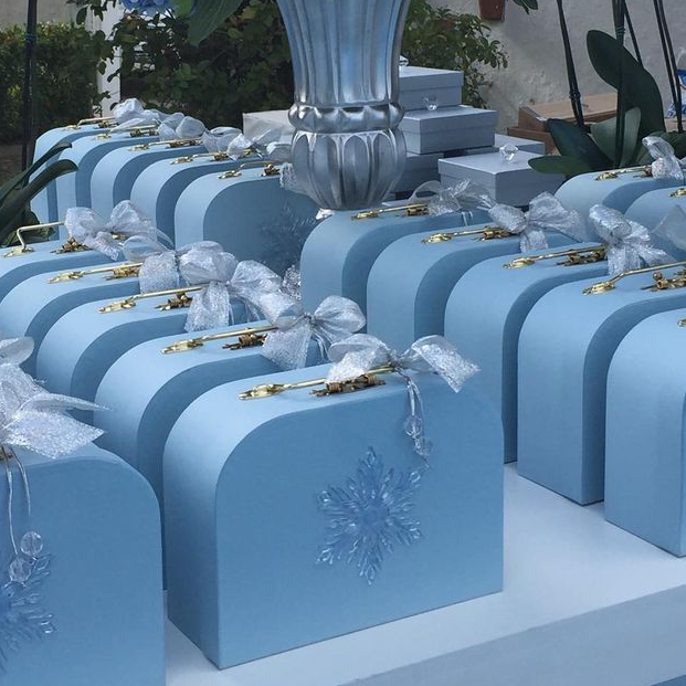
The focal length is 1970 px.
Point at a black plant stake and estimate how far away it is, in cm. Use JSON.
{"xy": [31, 37], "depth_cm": 252.7}
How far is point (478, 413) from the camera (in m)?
1.560
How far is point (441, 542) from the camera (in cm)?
155.3
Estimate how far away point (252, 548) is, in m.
1.477
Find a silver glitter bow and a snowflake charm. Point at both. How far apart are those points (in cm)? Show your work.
Silver glitter bow: at (403, 365), depth: about 152.9 cm
Snowflake charm: at (369, 516), depth: about 152.1 cm
Difference in the image plane: about 11.9 cm
Depth difference = 152.9 - 152.1 = 0.8 cm
Distance = sqrt(difference in the image plane^2 + depth difference^2) = sqrt(11.9^2 + 0.8^2) = 11.9 cm
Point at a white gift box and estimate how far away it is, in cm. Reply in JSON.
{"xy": [500, 176], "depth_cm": 215.0}
